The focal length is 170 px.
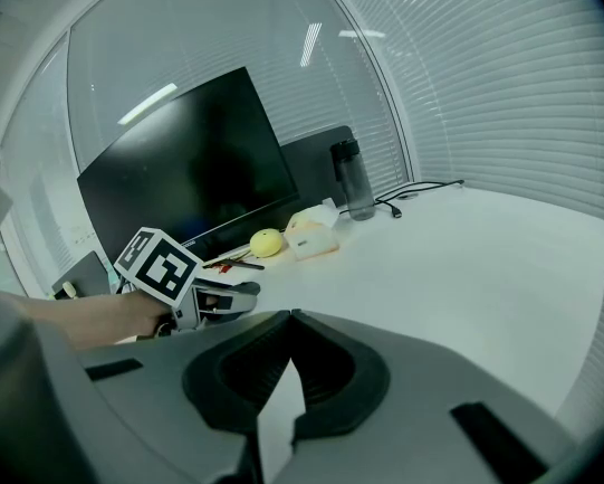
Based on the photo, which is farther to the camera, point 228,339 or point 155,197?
point 155,197

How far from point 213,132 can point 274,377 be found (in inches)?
17.26

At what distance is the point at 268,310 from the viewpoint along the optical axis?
25.3cm

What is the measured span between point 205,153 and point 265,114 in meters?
0.165

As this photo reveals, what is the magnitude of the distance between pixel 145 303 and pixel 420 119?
0.791 m

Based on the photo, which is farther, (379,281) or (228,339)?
(379,281)

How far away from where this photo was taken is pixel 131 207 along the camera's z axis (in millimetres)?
312

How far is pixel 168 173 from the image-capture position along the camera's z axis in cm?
31.3

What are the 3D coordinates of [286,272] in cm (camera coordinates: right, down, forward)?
(-3.1, 6.0, 33.4)

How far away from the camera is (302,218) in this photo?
350 millimetres

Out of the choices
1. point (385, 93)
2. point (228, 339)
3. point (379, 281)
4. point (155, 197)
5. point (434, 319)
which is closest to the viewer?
point (228, 339)

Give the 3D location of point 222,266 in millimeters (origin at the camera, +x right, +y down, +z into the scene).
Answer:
(-221, 72, 443)

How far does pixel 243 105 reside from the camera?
30.3 centimetres

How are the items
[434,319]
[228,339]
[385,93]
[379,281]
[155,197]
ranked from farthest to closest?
[385,93]
[155,197]
[379,281]
[434,319]
[228,339]

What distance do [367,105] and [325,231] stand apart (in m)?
0.523

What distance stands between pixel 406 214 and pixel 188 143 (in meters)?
0.537

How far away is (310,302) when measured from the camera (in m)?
0.241

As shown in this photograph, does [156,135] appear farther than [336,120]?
No

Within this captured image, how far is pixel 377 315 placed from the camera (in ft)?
0.596

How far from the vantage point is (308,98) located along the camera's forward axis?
441 millimetres

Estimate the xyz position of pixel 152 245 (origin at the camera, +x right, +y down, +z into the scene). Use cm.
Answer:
(-15.6, 0.6, 13.9)

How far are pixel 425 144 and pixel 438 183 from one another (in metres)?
0.148

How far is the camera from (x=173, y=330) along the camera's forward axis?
0.525 ft
